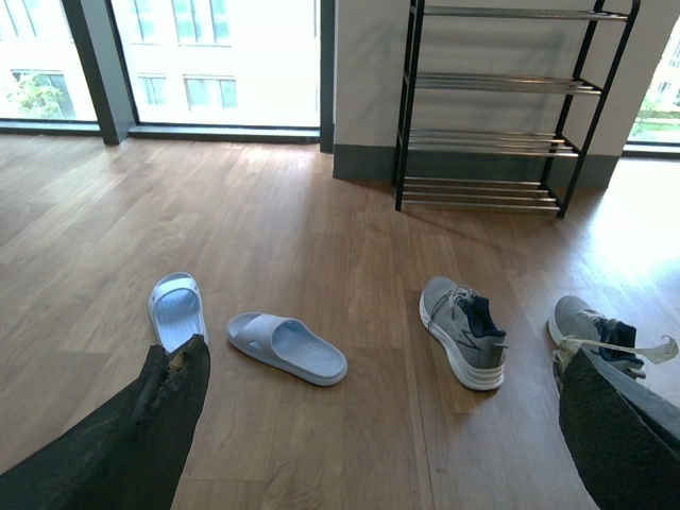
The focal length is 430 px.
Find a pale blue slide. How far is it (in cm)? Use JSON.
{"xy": [175, 305], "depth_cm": 80.2}
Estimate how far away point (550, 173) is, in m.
1.417
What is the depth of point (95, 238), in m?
1.080
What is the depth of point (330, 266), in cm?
98.1
